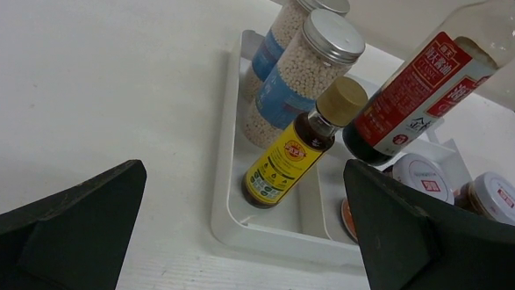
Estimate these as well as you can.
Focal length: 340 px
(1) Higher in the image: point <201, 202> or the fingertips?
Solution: The fingertips
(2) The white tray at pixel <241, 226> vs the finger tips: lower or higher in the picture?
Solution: Lower
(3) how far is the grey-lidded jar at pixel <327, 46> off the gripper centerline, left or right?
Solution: Right by 6.5 cm
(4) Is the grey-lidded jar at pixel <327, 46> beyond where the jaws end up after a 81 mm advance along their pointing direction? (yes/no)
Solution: Yes
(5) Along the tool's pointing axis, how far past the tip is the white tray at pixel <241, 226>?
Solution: About 3.0 cm
